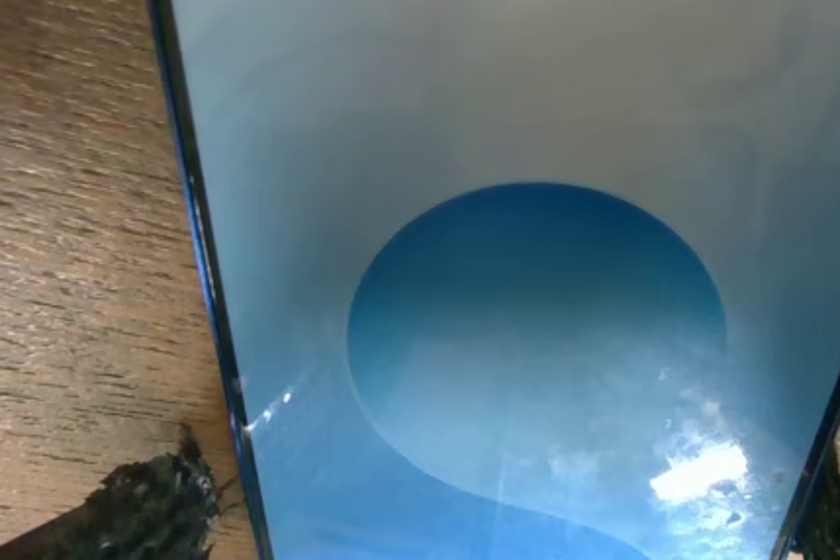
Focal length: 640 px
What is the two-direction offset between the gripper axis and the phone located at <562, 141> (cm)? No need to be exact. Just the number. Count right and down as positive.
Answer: [1, -6]
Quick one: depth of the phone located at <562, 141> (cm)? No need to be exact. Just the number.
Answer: 7
